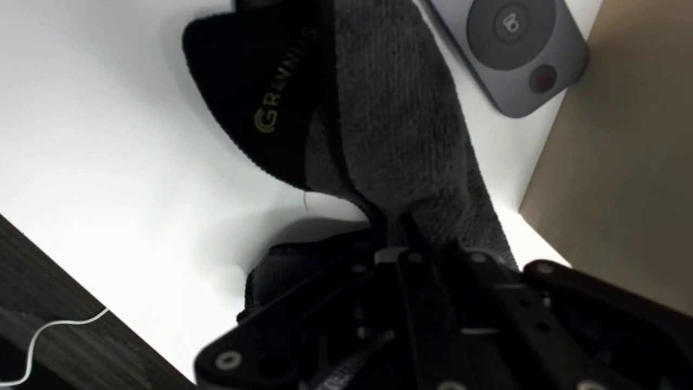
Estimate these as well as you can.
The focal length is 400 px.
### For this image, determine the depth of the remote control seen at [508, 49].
Roughly 17.7 centimetres.

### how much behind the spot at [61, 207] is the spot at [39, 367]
Roughly 102.5 centimetres.

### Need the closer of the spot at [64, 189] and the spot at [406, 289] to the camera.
The spot at [406, 289].

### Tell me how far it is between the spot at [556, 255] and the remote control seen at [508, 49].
Roughly 12.6 centimetres.

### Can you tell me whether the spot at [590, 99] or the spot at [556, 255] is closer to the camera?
The spot at [590, 99].

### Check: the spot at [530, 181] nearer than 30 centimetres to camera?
Yes.

